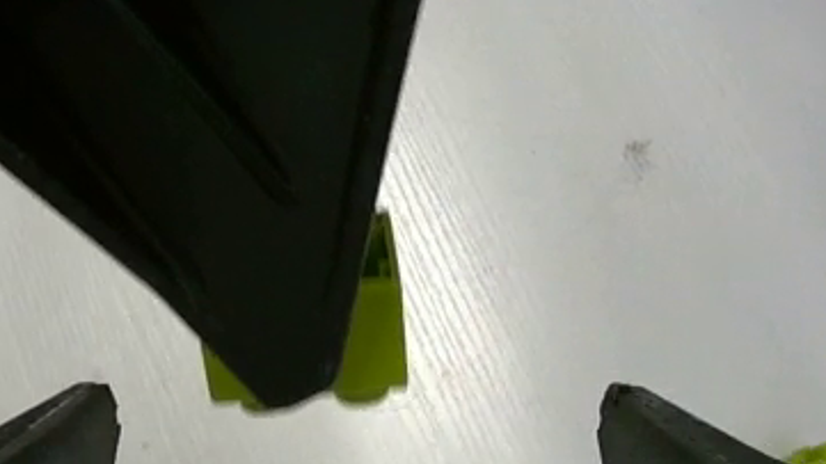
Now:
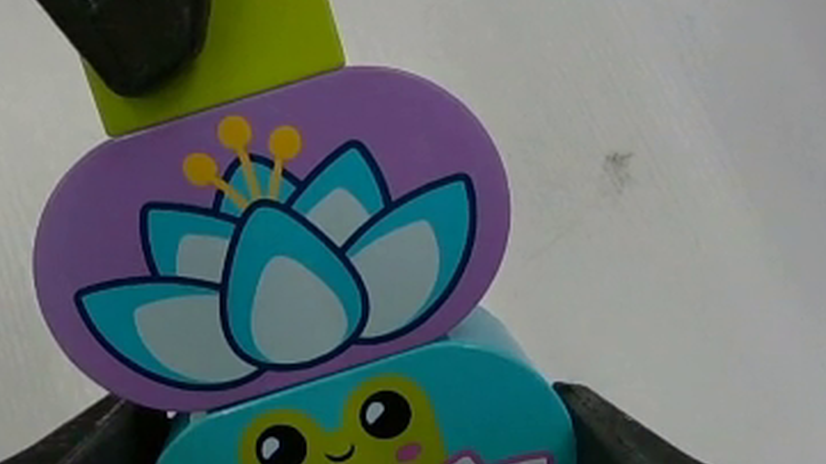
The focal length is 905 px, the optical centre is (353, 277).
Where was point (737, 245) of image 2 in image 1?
[757, 218]
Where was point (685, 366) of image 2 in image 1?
[711, 334]
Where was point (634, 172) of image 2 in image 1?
[653, 158]
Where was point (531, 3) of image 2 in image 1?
[548, 10]
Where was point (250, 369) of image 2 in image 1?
moved
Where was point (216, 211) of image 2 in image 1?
moved
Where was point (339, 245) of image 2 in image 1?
moved
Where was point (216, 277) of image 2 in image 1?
moved
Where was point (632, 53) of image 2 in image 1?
[647, 47]
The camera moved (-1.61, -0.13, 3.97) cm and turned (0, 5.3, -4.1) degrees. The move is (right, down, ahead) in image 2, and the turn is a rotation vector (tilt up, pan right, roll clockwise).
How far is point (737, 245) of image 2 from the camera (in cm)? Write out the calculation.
Match in image 1: (757, 218)
Lens distortion: small
Corrected for the turn = (757, 218) rotated by (0, -5.3, 4.1) degrees = (663, 245)
Parallax in x = 663 - 737 = -74 px
Pixels from centre = 663 - 353 = 310 px
Depth = (focal length · move right - pixels from centre · move ahead) / parallax = (905 · (-1.61) - 310 · 3.97) / (-74) = (-1457.05 - 1230.7) / (-74) = -2687.75 / (-74) = 36.3 cm
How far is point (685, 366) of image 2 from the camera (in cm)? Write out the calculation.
Match in image 1: (711, 334)
Lens distortion: small
Corrected for the turn = (711, 334) rotated by (0, -5.3, 4.1) degrees = (613, 354)
Parallax in x = 613 - 685 = -72 px
Pixels from centre = 613 - 353 = 260 px
Depth = (focal length · move right - pixels from centre · move ahead) / parallax = (905 · (-1.61) - 260 · 3.97) / (-72) = (-1457.05 - 1032.2) / (-72) = -2489.25 / (-72) = 34.6 cm
